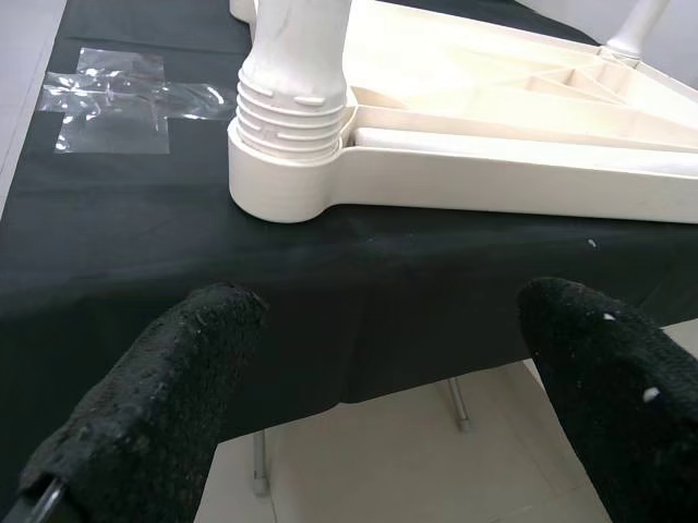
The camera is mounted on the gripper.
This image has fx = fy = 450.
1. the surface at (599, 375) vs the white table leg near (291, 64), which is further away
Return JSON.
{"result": "white table leg near (291, 64)"}
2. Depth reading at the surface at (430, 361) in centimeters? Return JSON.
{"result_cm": 30.1}
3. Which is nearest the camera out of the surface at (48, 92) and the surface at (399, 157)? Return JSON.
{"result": "surface at (399, 157)"}
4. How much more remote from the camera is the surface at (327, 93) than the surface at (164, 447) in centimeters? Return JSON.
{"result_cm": 13.9}
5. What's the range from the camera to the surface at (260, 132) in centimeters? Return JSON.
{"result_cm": 20.8}
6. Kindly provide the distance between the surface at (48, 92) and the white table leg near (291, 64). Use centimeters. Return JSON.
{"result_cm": 21.9}
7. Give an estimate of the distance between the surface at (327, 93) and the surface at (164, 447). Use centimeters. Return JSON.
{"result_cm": 17.2}
